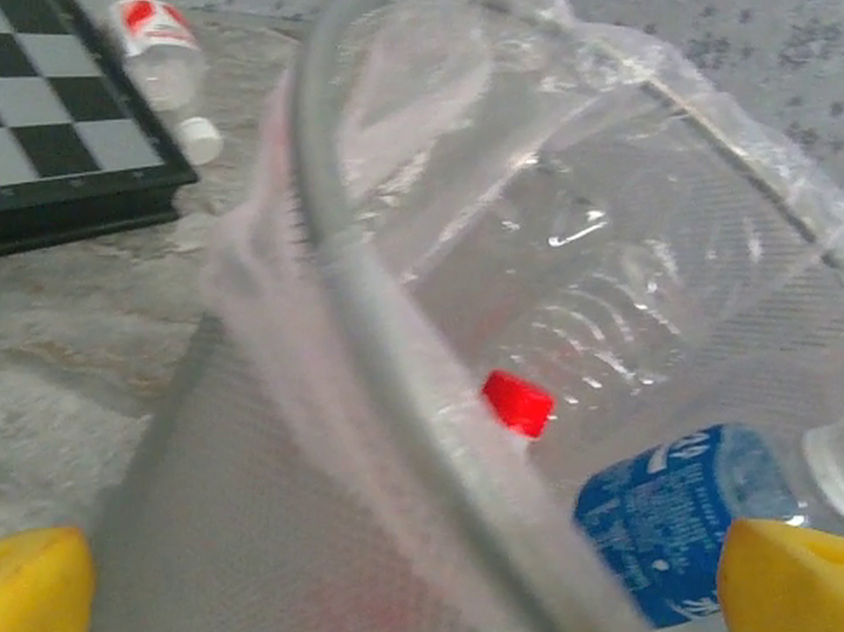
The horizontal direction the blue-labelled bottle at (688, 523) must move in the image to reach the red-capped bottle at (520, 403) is left.
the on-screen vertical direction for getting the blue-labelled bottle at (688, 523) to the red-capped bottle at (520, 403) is up
